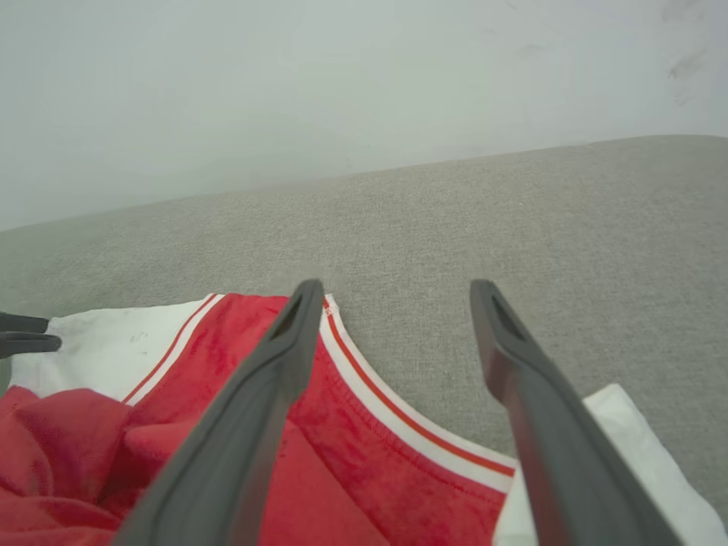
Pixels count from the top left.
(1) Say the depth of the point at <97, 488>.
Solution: ~16.1 centimeters
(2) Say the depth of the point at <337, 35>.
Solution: ~47.5 centimeters
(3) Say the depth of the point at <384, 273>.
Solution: ~26.4 centimeters
